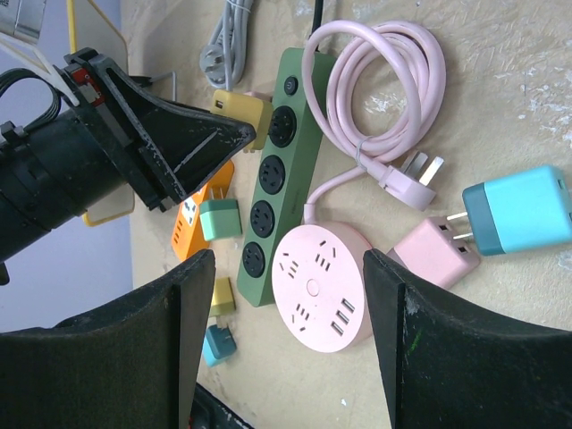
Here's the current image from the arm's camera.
Prompt: Say how far the spot at pixel column 371, row 51 is from the spot at pixel column 298, row 326. (in centimeters) Reply in plain English.
Response: Best guess: 23.4 centimeters.

Prompt: Which is the more distant of the spot at pixel column 144, row 198 and the spot at pixel column 298, row 326? Reply in plain English.
Response: The spot at pixel column 298, row 326.

Prompt: Figure out the depth difference between the spot at pixel column 371, row 51 and the closer spot at pixel column 472, row 243
(in centimeters) Reply in plain English.
Response: The spot at pixel column 371, row 51 sits 3.6 centimeters further back.

Prompt: Distance of the spot at pixel column 385, row 184 from camera < 10 centimeters? Write 1 for yes and 0 for no.
Response: 0

Prompt: Determine whether the spot at pixel column 409, row 197 is positioned farther from the camera than the spot at pixel column 324, row 19. Write 1 for yes and 0 for no.
Response: 0

Prompt: Estimate the distance that separates the spot at pixel column 385, row 184 and the spot at pixel column 324, row 19. (in centimeters) Reply in plain English.
Response: Best guess: 17.4 centimeters.

Prompt: I need the actual distance from the spot at pixel column 472, row 243 to the spot at pixel column 144, row 198, not the on-screen one. (in centimeters) Reply in plain English.
Response: 21.5 centimeters

